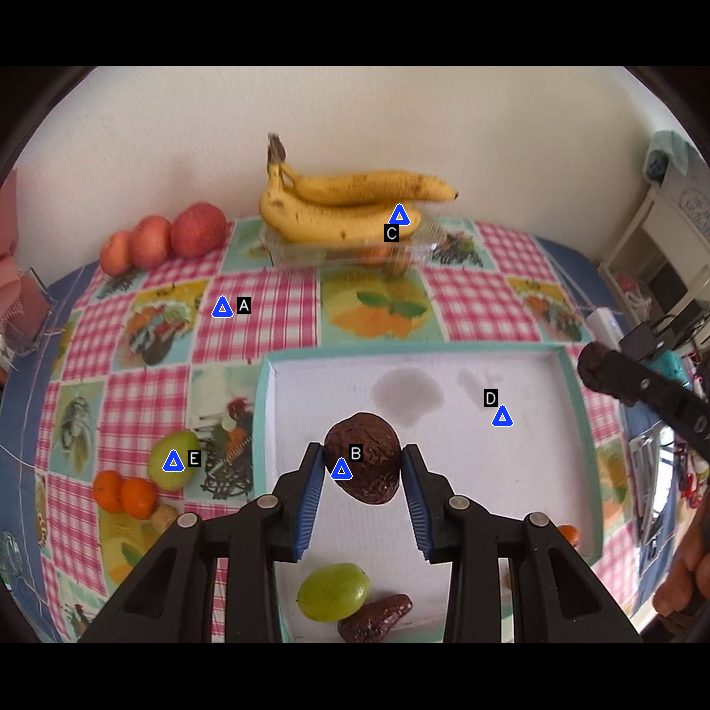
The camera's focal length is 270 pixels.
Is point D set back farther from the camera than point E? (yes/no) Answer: Yes.
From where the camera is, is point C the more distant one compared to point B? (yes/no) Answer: Yes.
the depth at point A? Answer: 251 mm.
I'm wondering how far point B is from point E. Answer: 141 mm.
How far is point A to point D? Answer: 294 mm.
